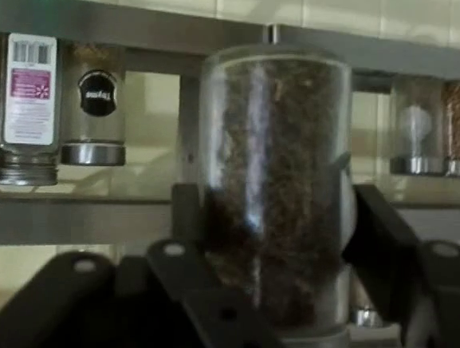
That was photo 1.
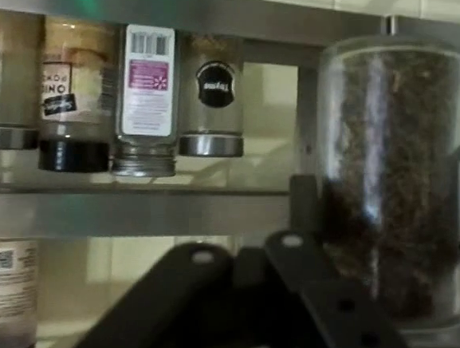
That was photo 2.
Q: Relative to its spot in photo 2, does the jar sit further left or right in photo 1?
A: left
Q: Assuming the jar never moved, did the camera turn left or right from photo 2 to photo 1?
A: right
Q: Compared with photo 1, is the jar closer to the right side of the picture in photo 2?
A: yes
